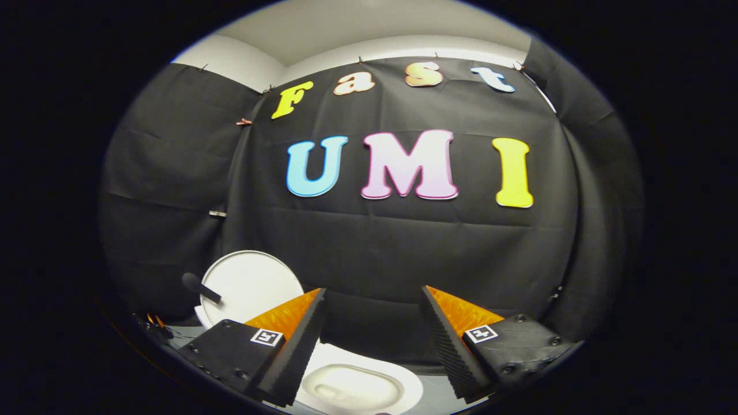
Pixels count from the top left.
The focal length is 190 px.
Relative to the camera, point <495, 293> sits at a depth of 514 millimetres.
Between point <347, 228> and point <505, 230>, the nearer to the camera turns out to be point <505, 230>.
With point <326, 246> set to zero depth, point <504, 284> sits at -231 millimetres.
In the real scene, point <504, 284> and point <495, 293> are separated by 48 millimetres, point to point.
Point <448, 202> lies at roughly 613 millimetres from the camera.
